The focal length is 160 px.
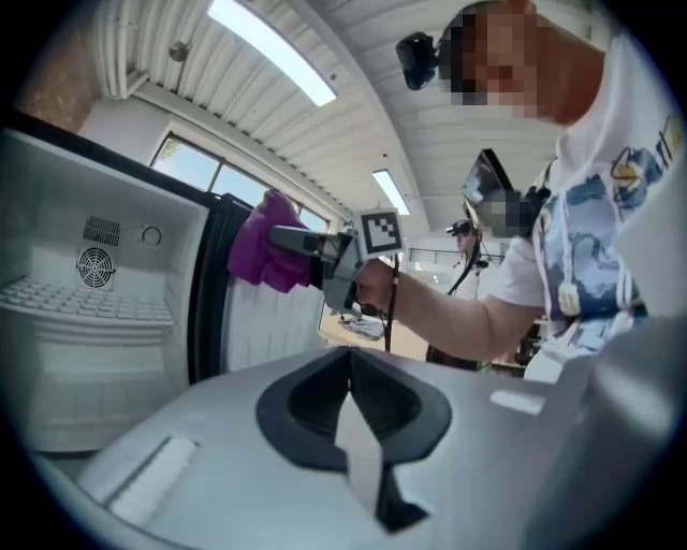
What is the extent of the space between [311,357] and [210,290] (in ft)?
0.555

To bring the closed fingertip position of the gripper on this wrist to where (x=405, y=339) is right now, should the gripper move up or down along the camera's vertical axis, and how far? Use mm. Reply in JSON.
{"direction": "down", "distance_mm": 453}

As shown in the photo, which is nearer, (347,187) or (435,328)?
(435,328)

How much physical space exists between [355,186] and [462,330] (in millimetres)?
2908

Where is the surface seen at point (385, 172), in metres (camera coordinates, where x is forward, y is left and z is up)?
(1.642, -0.459, 1.108)

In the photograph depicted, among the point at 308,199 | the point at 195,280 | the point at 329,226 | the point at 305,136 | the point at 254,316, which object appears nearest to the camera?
the point at 195,280

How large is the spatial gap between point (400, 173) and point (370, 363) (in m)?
2.567

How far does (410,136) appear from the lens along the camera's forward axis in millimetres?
1378

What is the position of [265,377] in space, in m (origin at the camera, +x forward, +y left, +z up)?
(0.066, 0.039, -0.052)

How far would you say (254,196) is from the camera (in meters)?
2.359

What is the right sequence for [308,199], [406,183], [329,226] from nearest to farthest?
[406,183], [308,199], [329,226]

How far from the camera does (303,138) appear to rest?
66.20 inches

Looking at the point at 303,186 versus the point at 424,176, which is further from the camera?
the point at 303,186

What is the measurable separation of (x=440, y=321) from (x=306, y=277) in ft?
0.736

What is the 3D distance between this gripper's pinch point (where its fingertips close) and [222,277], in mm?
184

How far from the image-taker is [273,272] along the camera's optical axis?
23.0cm

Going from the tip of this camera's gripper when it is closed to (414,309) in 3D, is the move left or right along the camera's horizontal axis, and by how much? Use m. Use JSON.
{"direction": "right", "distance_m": 0.100}

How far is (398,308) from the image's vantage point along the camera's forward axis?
0.241 meters

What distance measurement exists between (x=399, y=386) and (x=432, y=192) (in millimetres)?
2881

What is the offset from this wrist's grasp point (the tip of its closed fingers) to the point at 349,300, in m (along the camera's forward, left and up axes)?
(0.122, 0.002, 0.010)

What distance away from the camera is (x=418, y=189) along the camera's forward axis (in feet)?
6.695

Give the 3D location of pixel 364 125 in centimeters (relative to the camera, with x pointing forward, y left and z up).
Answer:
(138.1, -20.4, 155.0)

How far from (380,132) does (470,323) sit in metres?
2.016

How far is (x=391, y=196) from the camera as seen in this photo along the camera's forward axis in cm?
208.9

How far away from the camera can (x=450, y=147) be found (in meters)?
1.348

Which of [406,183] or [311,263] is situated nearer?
[311,263]

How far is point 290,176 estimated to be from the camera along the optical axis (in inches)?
93.11
